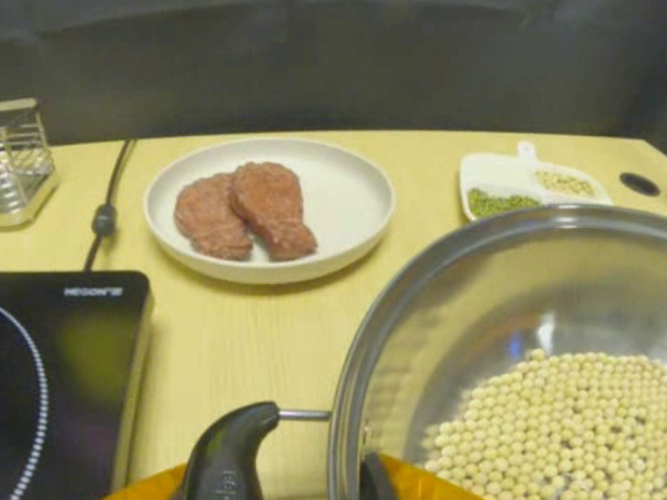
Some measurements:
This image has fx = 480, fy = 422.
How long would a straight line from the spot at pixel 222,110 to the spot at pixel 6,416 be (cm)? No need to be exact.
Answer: 50 cm
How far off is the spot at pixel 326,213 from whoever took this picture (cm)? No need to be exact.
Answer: 42 cm
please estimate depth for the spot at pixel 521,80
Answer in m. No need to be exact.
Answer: 0.60 m
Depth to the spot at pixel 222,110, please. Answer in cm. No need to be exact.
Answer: 58 cm
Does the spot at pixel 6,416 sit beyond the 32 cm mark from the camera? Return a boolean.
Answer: false
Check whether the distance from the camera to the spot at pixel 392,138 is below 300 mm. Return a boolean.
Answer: false
